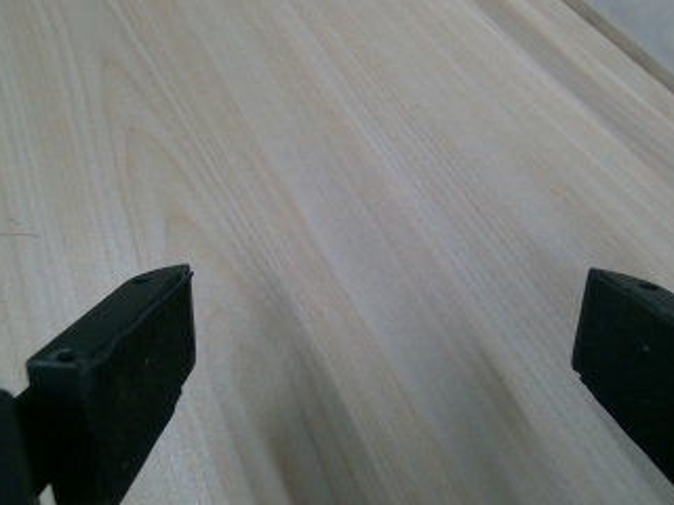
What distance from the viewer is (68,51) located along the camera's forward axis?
190 millimetres

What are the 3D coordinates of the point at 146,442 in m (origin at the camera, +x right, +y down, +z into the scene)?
(-0.031, 0.031, 0.073)

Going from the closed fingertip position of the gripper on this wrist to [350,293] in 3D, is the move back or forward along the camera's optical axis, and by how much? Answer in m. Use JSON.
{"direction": "forward", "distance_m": 0.024}

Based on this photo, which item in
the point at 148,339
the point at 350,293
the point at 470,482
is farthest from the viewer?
the point at 350,293

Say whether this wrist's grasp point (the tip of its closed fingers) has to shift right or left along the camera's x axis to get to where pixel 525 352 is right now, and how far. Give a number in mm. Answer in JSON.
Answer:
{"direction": "right", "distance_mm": 43}

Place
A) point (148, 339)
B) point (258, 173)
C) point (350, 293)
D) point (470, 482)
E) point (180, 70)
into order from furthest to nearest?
point (180, 70), point (258, 173), point (350, 293), point (470, 482), point (148, 339)

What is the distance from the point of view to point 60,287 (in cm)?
14.3

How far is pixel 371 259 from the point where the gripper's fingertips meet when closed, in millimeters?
29

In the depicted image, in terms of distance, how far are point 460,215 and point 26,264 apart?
0.461ft

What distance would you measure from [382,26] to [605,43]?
3.37 inches

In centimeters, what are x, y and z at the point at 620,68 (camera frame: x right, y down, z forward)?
(10.4, -6.8, 16.7)

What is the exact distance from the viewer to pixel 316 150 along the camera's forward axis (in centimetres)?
16.0

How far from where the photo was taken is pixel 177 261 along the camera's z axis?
0.144m

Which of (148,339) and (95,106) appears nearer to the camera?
(148,339)

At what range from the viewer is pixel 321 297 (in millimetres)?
137

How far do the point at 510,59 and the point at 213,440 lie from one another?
0.543 ft

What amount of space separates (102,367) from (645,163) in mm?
166

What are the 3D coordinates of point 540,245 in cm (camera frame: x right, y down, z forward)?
(6.2, -0.2, 13.9)

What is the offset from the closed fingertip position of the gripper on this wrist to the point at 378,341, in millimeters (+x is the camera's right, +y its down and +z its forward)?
(2, 19, 18)

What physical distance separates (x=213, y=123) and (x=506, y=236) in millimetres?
110

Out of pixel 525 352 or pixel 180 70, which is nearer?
pixel 525 352

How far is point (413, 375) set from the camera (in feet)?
0.411

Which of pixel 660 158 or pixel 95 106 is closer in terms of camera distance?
pixel 660 158

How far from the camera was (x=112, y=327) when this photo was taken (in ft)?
0.221

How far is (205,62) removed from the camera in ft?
0.597

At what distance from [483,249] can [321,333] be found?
0.056 meters

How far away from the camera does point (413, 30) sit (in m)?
0.182
